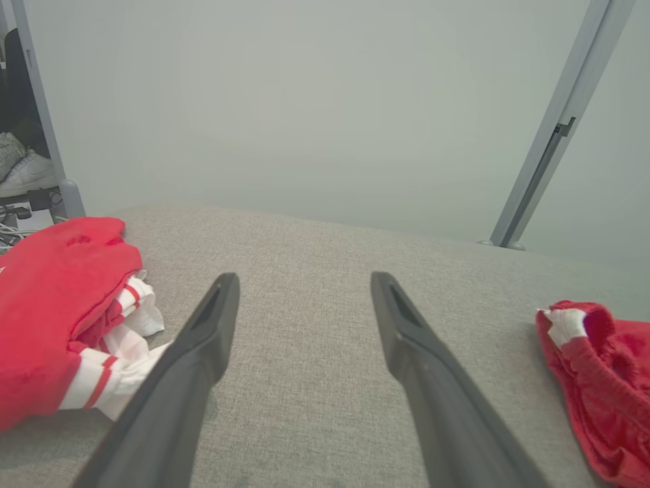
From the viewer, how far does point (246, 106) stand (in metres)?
0.646

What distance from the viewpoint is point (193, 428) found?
0.210ft

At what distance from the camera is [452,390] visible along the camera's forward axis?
6.5 centimetres

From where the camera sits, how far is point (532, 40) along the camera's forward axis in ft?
1.835

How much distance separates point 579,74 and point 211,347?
0.762 meters

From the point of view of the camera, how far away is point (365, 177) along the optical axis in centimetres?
69.6

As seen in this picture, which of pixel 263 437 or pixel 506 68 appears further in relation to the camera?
pixel 506 68

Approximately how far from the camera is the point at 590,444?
7.26 inches

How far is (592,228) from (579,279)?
17.62 inches

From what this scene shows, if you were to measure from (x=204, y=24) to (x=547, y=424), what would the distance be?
2.363ft

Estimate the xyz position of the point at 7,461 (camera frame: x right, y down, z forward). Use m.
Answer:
(-0.162, 0.111, 0.149)

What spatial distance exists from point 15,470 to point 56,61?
0.770 meters

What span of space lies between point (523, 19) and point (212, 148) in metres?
0.596

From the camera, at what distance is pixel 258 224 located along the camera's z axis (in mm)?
418

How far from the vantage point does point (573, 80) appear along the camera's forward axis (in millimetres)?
587

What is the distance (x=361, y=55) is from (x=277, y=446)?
61.1cm

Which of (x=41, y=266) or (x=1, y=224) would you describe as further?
(x=1, y=224)

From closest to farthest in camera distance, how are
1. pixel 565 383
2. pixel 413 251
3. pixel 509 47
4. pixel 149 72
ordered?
pixel 565 383
pixel 413 251
pixel 509 47
pixel 149 72

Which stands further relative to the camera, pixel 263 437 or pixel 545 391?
pixel 545 391

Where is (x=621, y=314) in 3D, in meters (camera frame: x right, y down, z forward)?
(0.284, 0.068, 0.315)

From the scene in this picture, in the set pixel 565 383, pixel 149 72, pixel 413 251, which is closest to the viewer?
pixel 565 383

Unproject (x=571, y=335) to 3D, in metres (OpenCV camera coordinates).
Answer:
(0.153, 0.057, 0.206)

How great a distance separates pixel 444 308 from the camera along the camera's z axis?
0.290 m
